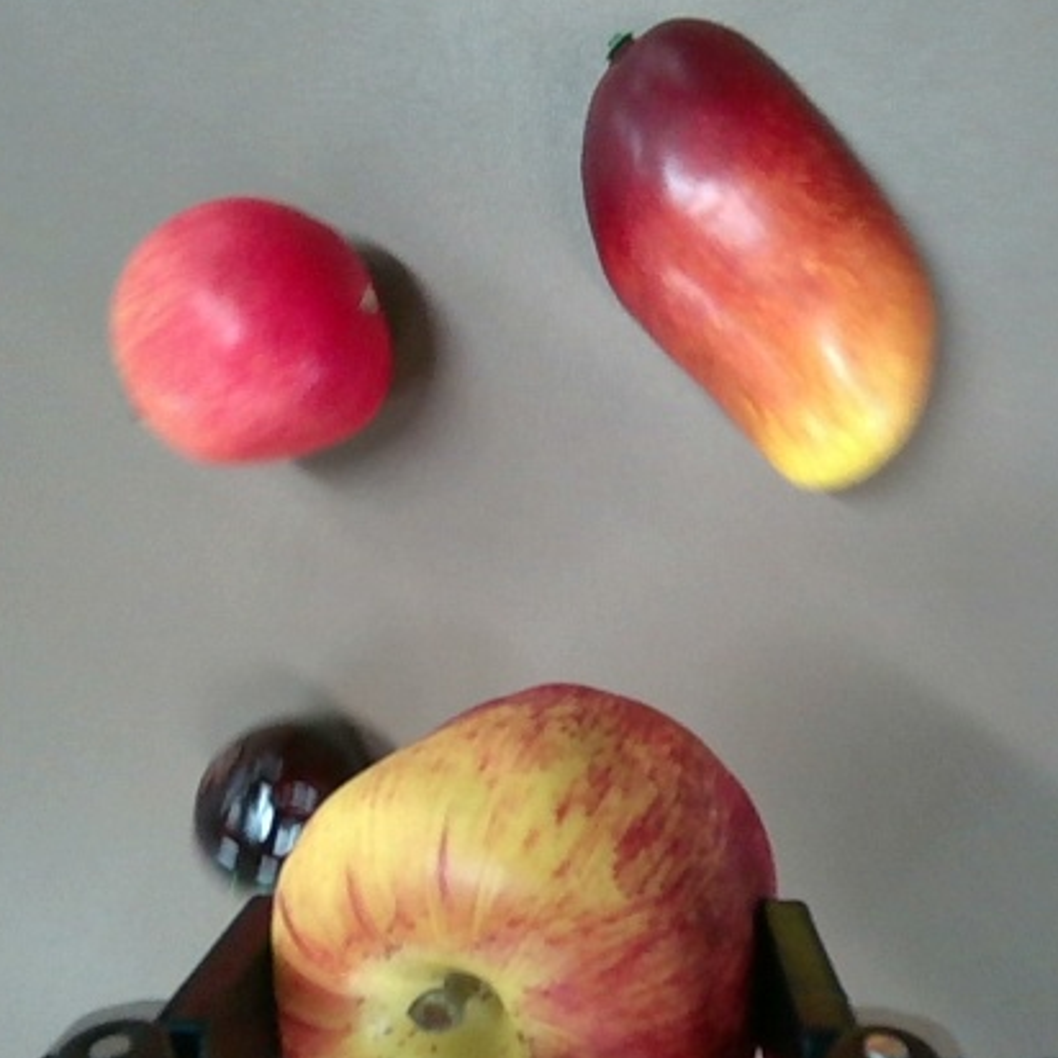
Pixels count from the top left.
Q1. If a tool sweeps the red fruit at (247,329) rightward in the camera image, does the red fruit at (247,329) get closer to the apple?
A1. yes

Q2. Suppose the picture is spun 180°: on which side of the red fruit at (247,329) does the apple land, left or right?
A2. left

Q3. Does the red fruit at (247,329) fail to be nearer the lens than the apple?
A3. yes

